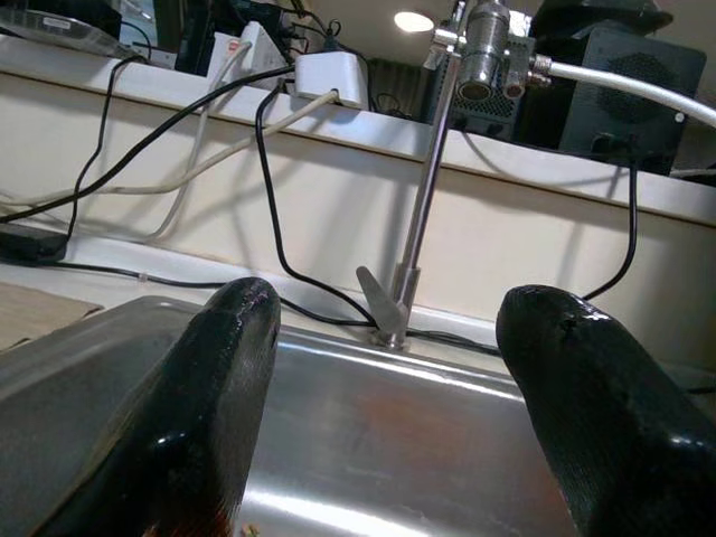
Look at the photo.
1. Which is at less depth: point <599, 209> or point <103, 312>? Tell me briefly.
Point <103, 312> is nearer.
2. Which is at less depth: point <445, 361> or point <35, 440>? Tell me briefly.
Point <35, 440> is nearer.
3. Which is at less depth: the faucet at <420, 213> or point <468, 295>? Tell me briefly.
The faucet at <420, 213> is nearer.
4. Which is at less depth: point <516, 173> or point <237, 311>? Tell me briefly.
Point <237, 311> is nearer.
5. How far is point <237, 311> from point <516, 173> in meters? Tell me briefly.
Looks like 0.452 m.
